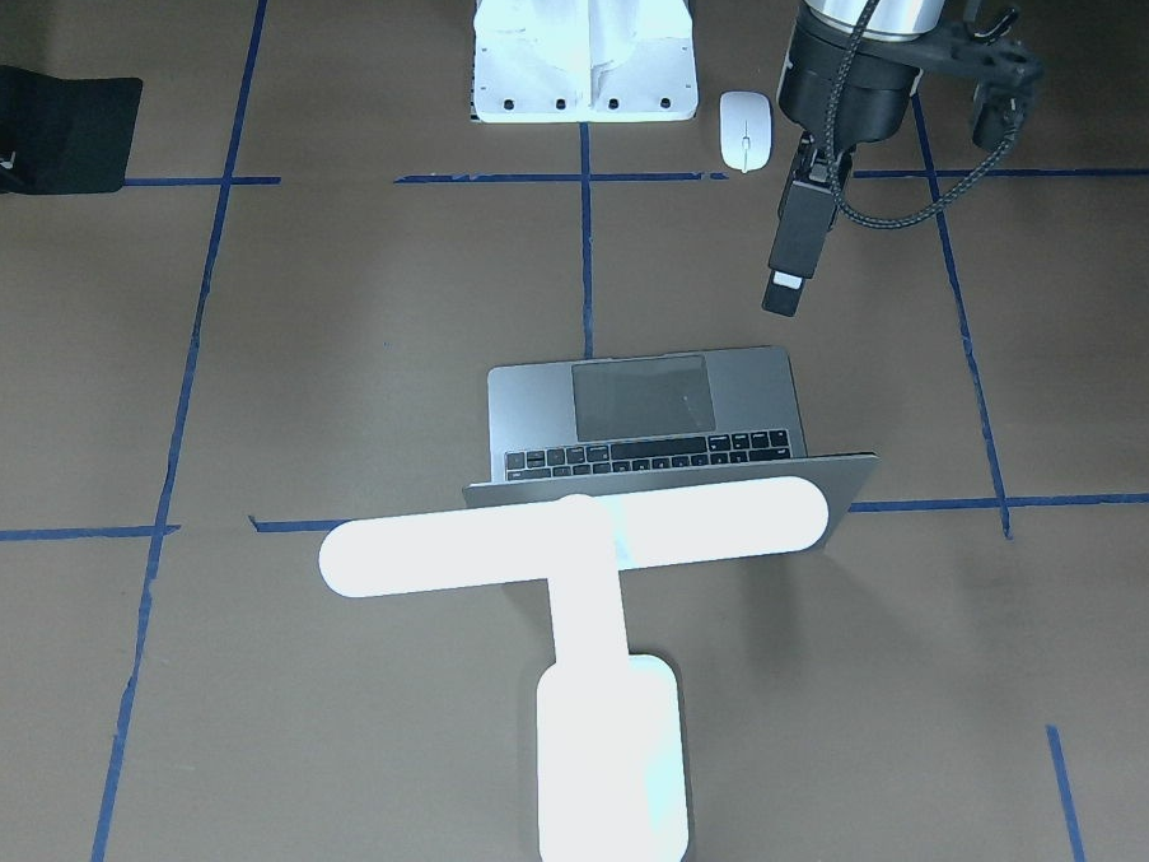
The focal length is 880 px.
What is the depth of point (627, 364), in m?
0.896
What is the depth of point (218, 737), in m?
0.747
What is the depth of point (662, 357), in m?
0.902
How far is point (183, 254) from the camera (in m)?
0.928
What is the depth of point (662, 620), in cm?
79.7
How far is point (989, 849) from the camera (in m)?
0.727
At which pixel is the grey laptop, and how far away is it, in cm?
(565, 429), 86.0 cm
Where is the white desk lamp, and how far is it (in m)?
(613, 725), 0.435 m
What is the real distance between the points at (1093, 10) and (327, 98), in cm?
97.1
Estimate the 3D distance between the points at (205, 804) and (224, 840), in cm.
3.4
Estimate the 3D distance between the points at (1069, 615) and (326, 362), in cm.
75.8
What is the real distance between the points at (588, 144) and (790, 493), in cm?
65.3
